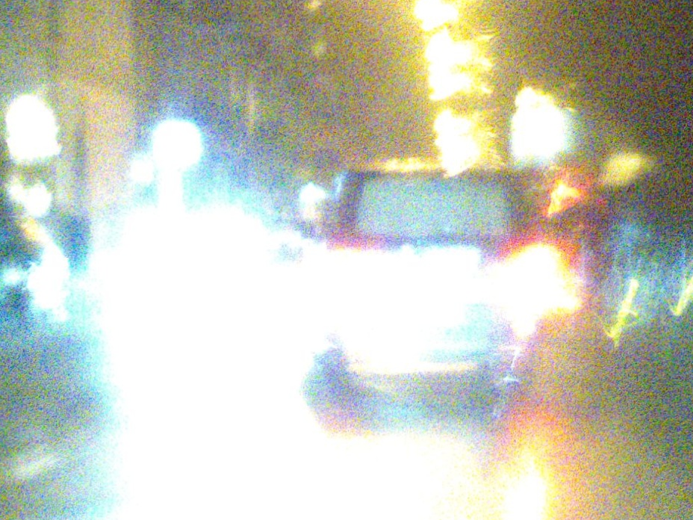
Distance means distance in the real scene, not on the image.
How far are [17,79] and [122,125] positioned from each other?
64.6 ft

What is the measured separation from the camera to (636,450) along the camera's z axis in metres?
16.9

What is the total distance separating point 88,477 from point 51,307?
19749 mm

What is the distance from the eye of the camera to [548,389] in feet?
70.3

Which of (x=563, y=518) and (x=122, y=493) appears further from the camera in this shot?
(x=122, y=493)

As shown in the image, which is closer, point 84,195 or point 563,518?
point 563,518

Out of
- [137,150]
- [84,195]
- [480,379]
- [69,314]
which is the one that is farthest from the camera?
[137,150]

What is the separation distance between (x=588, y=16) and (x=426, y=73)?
2393mm

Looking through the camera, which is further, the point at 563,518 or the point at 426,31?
the point at 426,31

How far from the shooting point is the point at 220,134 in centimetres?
7134

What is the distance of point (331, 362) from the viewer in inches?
848

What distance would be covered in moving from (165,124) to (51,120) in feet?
61.3

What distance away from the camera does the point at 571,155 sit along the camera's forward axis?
3600 cm

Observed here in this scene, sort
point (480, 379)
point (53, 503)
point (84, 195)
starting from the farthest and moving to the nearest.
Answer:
point (84, 195) > point (480, 379) > point (53, 503)

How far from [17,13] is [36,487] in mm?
37645

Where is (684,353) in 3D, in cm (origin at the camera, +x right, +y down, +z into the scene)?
(365, 100, 2750)

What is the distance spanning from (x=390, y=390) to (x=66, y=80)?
3156 centimetres

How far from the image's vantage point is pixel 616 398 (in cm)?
2124

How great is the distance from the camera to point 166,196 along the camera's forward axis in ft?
234

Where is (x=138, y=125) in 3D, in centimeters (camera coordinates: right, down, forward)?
(-575, -368, 7112)

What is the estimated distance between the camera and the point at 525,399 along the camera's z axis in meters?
21.4

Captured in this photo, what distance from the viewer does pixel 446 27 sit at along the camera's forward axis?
118ft

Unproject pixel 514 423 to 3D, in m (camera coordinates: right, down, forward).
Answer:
(1.40, 1.36, 21.44)
